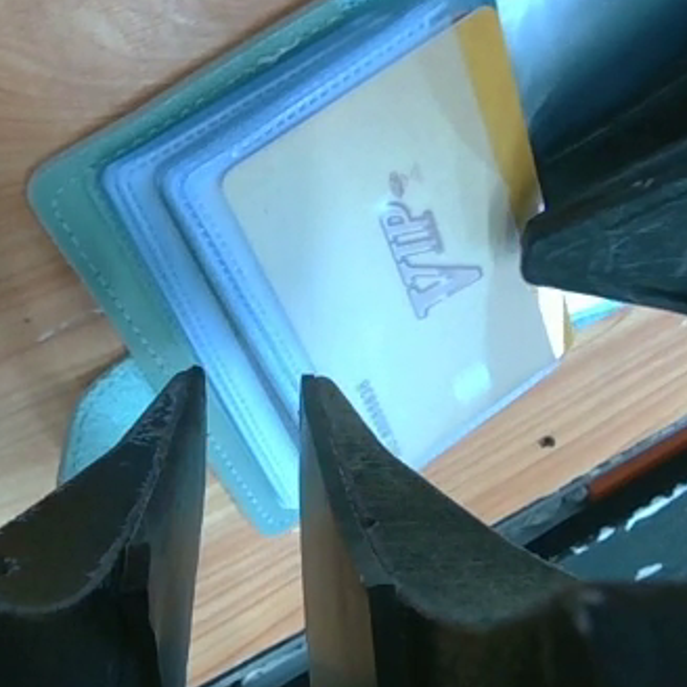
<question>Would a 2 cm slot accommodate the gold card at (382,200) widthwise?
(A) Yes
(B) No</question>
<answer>B</answer>
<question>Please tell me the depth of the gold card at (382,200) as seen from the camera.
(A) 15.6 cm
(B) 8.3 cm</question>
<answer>A</answer>
